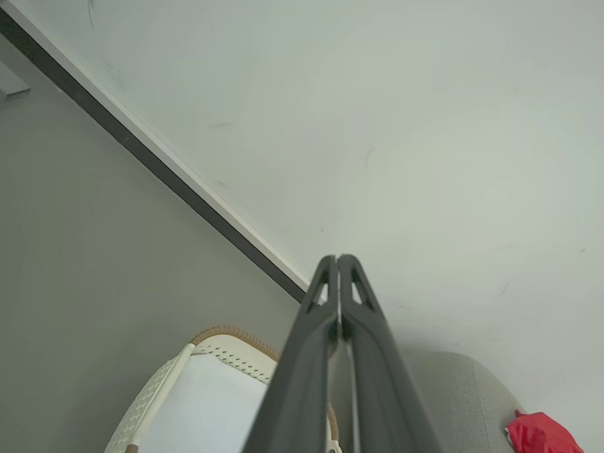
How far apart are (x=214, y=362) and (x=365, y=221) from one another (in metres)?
0.38

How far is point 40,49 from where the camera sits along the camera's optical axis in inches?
22.15

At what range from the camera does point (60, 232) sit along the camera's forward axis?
0.49 meters

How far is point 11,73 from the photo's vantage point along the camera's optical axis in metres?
0.47

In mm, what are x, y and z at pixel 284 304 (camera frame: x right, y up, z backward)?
(-41, -194, -759)

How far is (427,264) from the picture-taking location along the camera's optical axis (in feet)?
2.11

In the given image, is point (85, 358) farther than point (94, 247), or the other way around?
point (94, 247)

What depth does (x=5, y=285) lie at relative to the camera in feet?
1.34

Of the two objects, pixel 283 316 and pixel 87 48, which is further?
pixel 283 316

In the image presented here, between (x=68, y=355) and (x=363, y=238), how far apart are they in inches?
20.45

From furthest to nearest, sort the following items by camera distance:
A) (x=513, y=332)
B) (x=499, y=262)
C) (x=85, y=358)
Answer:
(x=513, y=332)
(x=499, y=262)
(x=85, y=358)

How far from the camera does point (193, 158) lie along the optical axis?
633mm

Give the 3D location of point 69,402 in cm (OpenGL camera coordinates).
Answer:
(-29.5, -22.4, -39.2)

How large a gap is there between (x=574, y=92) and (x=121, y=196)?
0.77 m

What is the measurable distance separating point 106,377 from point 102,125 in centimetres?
46.5

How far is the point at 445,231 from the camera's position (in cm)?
58.9

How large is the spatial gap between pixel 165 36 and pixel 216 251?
0.40 meters

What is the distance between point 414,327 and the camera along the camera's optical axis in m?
0.76

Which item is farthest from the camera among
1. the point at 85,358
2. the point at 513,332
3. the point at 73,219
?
the point at 513,332

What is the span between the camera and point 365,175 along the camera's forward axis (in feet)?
1.85

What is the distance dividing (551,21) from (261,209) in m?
0.56

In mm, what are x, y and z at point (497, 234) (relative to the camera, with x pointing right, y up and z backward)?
(385, -16, -566)

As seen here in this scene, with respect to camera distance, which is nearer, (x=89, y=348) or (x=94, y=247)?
(x=89, y=348)
